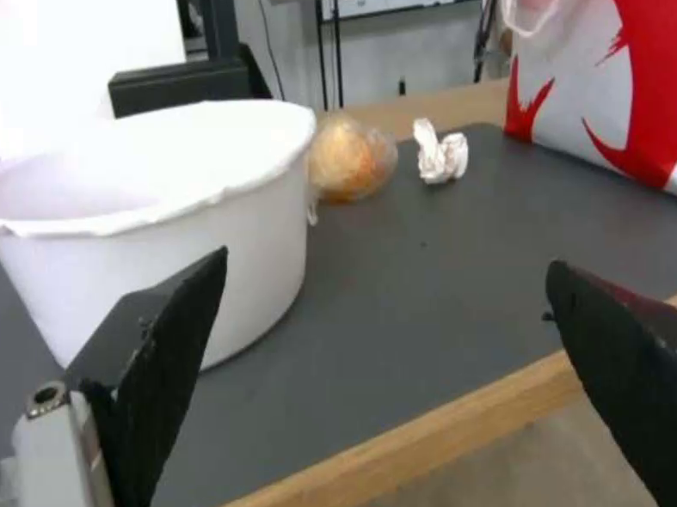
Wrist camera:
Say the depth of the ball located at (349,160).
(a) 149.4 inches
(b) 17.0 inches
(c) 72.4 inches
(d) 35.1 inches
(b) 17.0 inches
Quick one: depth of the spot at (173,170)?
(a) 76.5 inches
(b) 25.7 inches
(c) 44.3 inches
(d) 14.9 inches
(d) 14.9 inches
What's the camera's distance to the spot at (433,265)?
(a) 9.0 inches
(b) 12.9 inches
(b) 12.9 inches
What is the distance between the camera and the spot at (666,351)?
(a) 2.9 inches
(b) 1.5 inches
(a) 2.9 inches
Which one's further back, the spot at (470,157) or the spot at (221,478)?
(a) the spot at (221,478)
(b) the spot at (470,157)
(b) the spot at (470,157)
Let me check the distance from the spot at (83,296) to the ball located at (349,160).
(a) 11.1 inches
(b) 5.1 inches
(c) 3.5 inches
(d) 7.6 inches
(a) 11.1 inches
